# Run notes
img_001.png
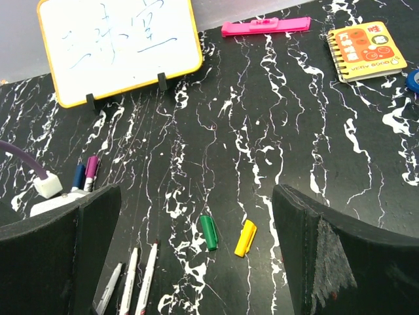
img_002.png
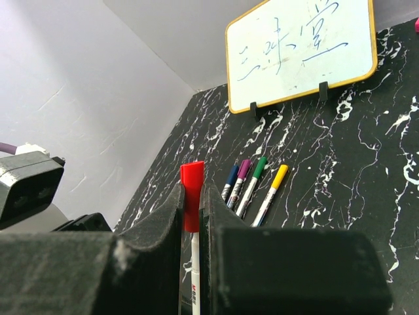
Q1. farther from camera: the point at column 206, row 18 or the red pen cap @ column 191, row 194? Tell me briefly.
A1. Probably the point at column 206, row 18.

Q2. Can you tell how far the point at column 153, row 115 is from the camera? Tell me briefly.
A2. Roughly 33.1 inches.

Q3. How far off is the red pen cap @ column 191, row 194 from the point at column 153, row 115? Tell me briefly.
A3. Close to 29.1 inches.

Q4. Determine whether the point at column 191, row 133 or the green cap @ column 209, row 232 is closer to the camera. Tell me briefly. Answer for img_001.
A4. That would be the green cap @ column 209, row 232.

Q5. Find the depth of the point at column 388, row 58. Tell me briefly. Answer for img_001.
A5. Somewhere near 13.9 inches.

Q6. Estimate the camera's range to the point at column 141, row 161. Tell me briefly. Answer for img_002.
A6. The point at column 141, row 161 sits about 32.2 inches away.

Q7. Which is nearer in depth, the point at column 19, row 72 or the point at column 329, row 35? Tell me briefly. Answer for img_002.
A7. The point at column 329, row 35, by the look of it.

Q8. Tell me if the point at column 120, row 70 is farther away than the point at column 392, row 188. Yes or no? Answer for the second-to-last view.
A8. Yes

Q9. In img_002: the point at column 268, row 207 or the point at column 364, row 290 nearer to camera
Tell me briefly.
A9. Closer: the point at column 364, row 290

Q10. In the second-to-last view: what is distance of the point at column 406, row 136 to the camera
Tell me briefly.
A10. Its depth is about 12.0 inches.

